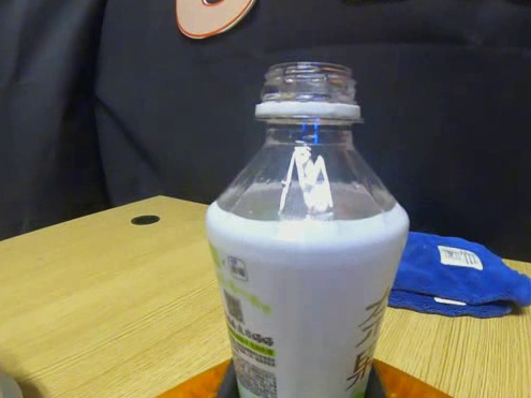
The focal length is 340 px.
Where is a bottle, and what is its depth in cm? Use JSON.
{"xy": [307, 222], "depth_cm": 7.6}
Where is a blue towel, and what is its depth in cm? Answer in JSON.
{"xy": [492, 281], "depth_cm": 28.0}
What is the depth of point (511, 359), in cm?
21.2
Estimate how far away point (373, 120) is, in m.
0.401
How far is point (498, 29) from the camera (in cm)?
27.1
